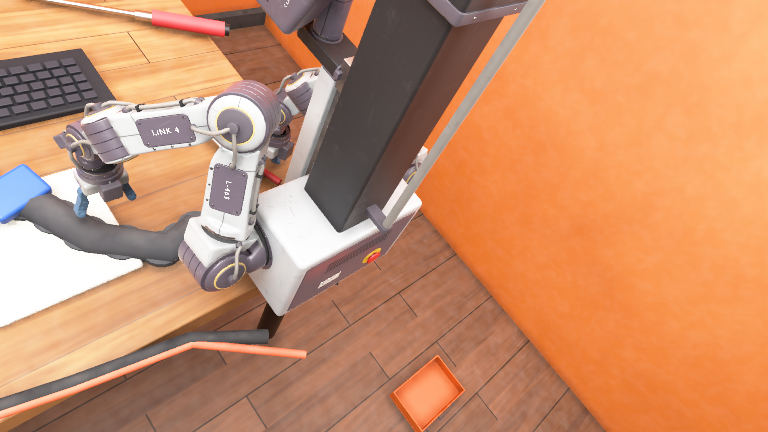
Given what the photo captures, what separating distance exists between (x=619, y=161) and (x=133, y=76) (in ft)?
4.531

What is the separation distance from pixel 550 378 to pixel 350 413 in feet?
2.882

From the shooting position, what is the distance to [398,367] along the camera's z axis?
1762 millimetres

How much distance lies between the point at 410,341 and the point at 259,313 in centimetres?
57.8

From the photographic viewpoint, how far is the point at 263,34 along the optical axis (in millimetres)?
2531

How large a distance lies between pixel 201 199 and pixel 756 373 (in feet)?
5.356

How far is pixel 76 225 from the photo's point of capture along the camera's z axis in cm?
86.7

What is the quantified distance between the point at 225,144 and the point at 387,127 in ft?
0.741

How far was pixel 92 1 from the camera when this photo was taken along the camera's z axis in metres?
1.240

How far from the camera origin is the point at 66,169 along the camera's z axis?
0.963m

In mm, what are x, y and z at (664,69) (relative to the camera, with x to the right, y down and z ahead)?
(761, -397, 1298)

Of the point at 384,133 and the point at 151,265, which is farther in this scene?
the point at 151,265

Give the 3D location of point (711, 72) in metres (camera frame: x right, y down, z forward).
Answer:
(0.838, -0.367, 1.225)

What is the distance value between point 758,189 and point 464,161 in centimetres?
95.5

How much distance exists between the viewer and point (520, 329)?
2059 millimetres

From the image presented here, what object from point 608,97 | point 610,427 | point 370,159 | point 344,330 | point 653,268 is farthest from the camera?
point 610,427

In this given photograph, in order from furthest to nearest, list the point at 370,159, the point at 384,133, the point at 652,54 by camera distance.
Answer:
the point at 652,54 > the point at 370,159 > the point at 384,133

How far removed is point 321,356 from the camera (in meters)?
1.682

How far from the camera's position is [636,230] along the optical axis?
5.000 ft

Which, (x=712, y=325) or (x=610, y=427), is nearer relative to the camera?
(x=712, y=325)

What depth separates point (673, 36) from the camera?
4.117 ft

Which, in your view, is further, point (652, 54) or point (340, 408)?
point (340, 408)

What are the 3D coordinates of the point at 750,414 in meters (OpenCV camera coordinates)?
(1.136, 0.615, 1.484)
